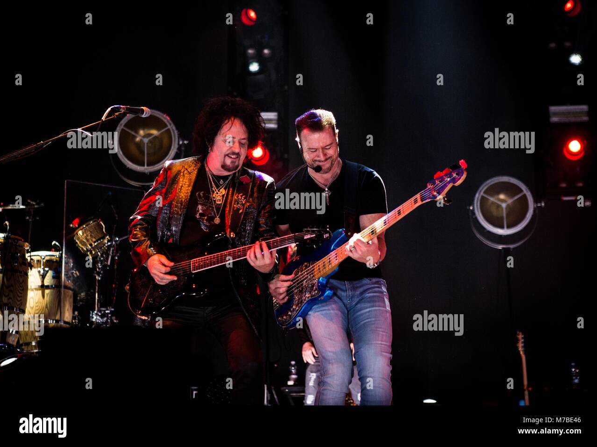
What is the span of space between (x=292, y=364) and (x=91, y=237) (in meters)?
2.36

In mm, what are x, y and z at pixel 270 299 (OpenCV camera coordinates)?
(-261, 713, 5630)

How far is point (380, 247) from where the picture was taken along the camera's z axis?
3.98 metres

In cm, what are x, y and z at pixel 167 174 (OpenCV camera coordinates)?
(-93, -35, 423)

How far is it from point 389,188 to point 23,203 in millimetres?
3487

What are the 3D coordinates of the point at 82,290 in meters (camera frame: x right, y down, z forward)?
(-2.13, 0.66, 5.90)

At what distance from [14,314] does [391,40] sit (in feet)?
14.5

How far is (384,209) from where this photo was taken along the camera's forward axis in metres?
4.04

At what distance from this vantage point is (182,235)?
13.4ft

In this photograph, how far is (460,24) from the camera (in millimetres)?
5953

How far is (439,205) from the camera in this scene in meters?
6.08

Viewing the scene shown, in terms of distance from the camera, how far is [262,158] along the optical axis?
559 cm

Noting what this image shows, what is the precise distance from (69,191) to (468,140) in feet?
13.2

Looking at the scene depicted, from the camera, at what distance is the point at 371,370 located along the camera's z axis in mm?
3475

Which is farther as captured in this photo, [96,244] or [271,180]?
[96,244]

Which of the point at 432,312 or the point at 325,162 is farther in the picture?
the point at 432,312

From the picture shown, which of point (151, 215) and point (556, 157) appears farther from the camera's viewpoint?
point (556, 157)

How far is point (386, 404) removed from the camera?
341cm

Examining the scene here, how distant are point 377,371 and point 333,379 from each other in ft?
0.87

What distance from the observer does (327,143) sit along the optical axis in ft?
13.3

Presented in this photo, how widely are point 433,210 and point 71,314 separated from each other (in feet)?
12.4
